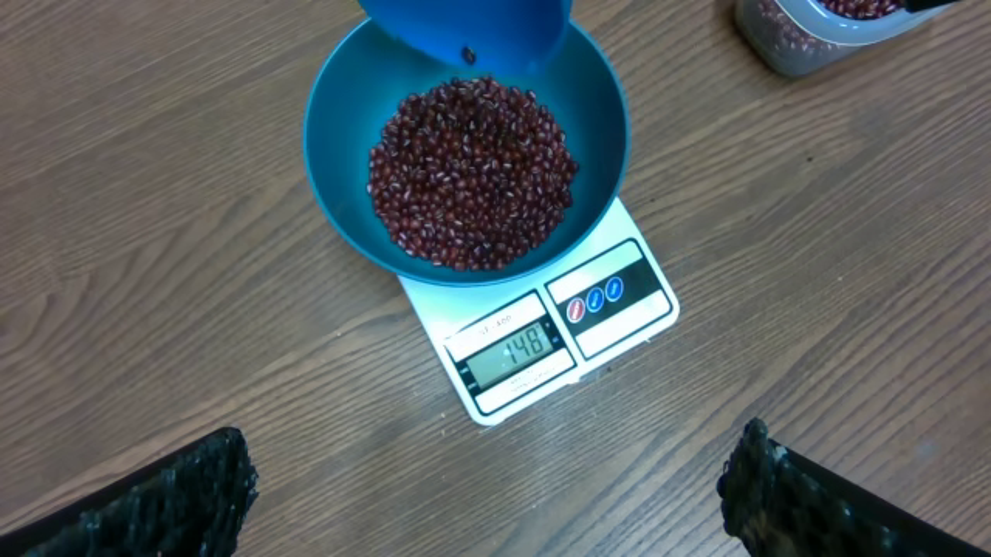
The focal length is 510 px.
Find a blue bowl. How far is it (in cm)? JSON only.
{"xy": [377, 70], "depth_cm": 29.5}
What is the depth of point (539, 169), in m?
0.31
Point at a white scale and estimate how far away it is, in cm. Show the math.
Pixel: (528, 331)
Edge pixels: (438, 355), (649, 250)
Span in the image = √((649 − 438)² + (355 − 250)²) = 236 px
Real span ≈ 15.3 cm
Depth = focal length × real span ÷ span in the image = 510 × 15.3 ÷ 236 = 33.1 cm
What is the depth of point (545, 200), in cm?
30.7
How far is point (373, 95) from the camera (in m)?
0.30
